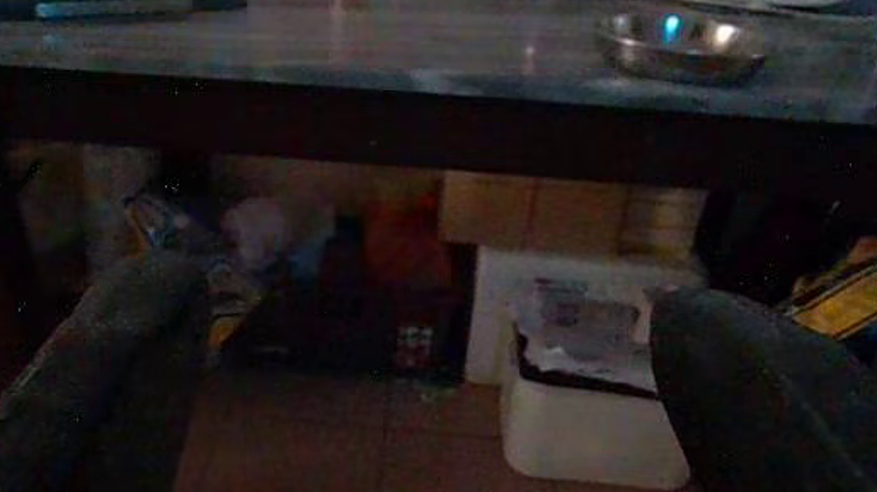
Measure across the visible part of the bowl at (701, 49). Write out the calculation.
Real size ≈ 12.7 cm
Endpoints: (597, 36), (766, 57)
Size in the image = √((766 - 597)² + (57 - 36)²) = 170 px
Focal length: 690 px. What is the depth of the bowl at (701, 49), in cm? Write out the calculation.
Depth = focal length × real size / size in the image = 690 × 12.7 / 170 = 51.5 cm
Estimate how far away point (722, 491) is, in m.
0.081
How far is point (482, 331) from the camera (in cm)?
118.2
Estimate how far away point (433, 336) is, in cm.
122.6
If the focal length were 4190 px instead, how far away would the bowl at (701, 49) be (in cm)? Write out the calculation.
Depth = focal length × real size / size in the image = 4190 × 12.7 / 170 = 313.0 cm
